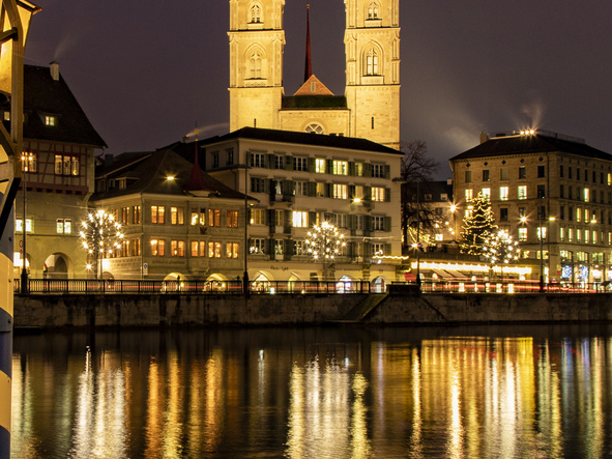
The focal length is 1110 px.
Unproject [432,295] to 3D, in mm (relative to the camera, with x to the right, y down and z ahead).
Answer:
(8587, 4596, 77868)

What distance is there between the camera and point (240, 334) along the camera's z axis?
60513 millimetres

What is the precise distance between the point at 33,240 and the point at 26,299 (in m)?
11.9

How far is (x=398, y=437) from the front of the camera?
64.9 feet

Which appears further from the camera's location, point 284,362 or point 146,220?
point 146,220

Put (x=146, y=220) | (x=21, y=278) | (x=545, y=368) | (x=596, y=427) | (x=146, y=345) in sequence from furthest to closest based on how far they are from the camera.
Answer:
(x=146, y=220) > (x=21, y=278) > (x=146, y=345) > (x=545, y=368) > (x=596, y=427)

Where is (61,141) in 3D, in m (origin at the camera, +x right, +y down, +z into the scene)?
(-15.35, -5.52, 68.30)

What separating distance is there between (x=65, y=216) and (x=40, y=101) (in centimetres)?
761

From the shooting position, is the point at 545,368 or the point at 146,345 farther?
the point at 146,345

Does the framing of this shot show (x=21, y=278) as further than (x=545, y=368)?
Yes

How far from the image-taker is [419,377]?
33064 millimetres

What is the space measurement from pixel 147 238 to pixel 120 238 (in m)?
2.61

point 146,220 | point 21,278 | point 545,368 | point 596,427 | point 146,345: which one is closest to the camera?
point 596,427

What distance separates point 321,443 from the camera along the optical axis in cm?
1873

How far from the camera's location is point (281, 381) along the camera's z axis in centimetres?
3068

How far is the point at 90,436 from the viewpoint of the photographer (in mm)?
18555

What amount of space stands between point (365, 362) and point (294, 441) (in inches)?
816

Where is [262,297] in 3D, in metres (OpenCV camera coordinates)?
(-2.71, 4.15, 67.19)

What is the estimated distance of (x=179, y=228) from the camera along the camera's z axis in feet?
257

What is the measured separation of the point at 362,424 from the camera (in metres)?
21.6

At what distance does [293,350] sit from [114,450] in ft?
94.6

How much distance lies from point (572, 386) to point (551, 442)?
11137mm

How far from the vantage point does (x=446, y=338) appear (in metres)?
59.1
